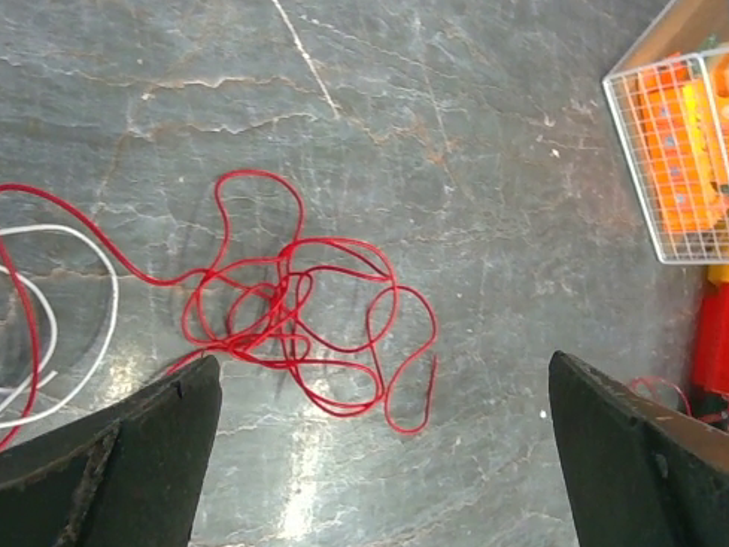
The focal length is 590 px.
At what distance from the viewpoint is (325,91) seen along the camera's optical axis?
313 mm

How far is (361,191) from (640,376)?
0.371m

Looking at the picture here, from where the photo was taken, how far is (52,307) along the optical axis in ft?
0.757

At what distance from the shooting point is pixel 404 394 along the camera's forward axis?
1.143ft

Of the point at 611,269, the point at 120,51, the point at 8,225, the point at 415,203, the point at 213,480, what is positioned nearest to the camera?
the point at 8,225

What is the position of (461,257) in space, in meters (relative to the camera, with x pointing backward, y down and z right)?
(-0.381, -0.011, 0.064)

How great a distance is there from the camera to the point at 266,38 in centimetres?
29.1

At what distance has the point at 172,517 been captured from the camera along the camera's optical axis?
0.379ft

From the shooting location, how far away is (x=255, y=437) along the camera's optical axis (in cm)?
28.6

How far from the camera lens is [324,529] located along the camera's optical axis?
31.1 centimetres

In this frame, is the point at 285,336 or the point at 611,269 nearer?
the point at 285,336

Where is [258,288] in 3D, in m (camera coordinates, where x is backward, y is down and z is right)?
(-0.287, 0.007, -0.051)

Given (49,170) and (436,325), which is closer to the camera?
(49,170)

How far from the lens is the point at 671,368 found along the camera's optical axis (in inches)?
23.28

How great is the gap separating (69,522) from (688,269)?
0.662 m

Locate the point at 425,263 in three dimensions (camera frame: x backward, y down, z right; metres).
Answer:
(-0.360, -0.006, 0.038)

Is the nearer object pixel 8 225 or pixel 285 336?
pixel 8 225

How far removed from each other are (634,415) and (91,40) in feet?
0.794

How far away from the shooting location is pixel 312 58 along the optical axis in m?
0.308

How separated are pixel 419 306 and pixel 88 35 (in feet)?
0.717

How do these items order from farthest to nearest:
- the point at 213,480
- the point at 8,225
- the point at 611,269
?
1. the point at 611,269
2. the point at 213,480
3. the point at 8,225

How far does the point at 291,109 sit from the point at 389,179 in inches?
2.84

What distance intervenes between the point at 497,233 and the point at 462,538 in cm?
20.9
